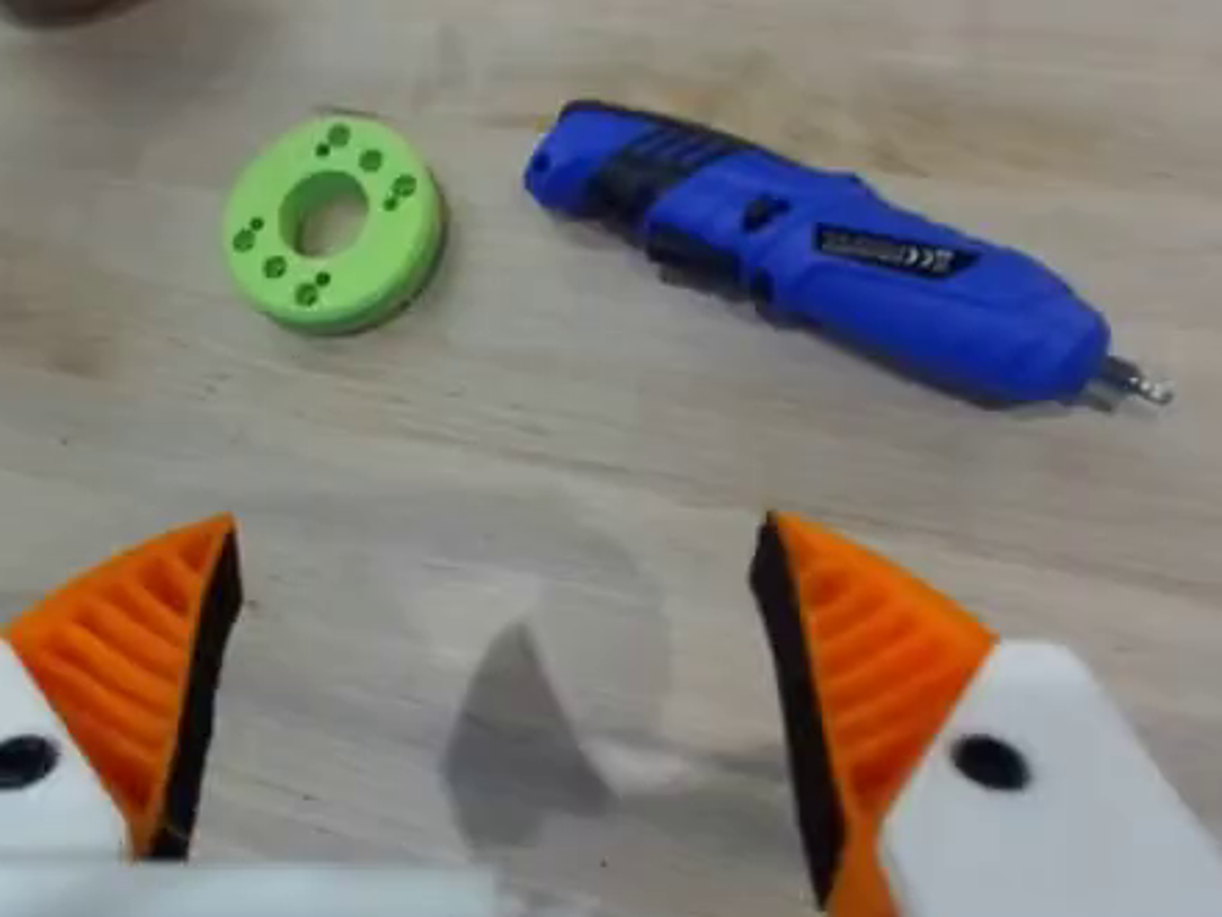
Need depth of the screwdriver from the camera. (Unit: cm) Round it. Tell me briefly. Around 34 cm.
real length of the screwdriver? (Unit: cm) Round it. Tell me briefly. My estimate is 23 cm.
Teleop here, how wide is the screwdriver so I can set the jaws? (Unit: cm) Round it. Tell me briefly. Just about 5 cm.
